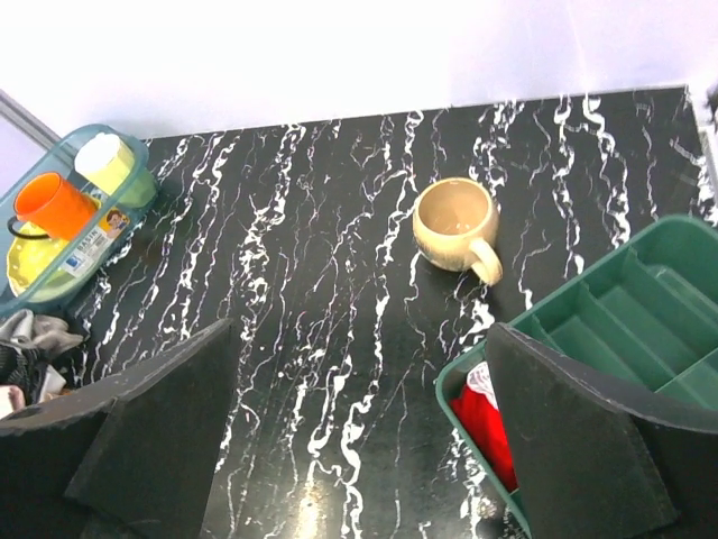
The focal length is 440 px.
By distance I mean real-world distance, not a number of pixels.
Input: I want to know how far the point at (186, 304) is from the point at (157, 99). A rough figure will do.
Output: I get 389 mm.
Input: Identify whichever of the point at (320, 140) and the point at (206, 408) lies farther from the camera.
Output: The point at (320, 140) is farther.
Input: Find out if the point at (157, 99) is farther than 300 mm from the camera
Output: Yes
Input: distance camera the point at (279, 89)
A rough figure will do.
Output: Somewhere near 714 mm.
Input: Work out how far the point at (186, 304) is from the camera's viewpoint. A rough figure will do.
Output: Roughly 655 mm.
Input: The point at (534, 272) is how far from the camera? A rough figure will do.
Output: It's 528 mm away.
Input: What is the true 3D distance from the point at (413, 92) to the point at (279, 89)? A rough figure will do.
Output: Estimated: 217 mm.
